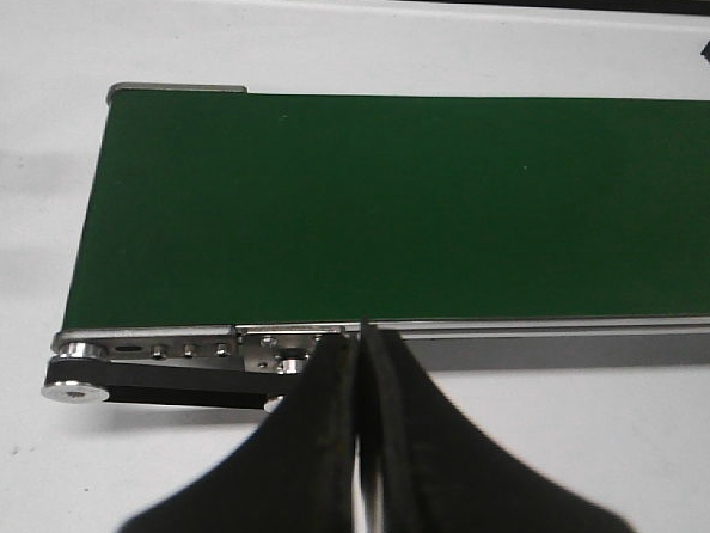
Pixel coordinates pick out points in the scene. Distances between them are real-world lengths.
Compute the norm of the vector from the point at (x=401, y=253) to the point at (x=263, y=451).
23 cm.

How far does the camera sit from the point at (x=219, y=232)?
30 cm.

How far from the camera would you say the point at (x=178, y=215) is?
31 cm.

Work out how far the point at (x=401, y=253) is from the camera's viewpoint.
31 cm.

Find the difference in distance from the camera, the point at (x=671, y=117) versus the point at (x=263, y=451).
29 cm.

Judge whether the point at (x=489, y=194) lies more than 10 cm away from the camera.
Yep.

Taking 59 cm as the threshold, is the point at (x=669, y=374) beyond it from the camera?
Nope.

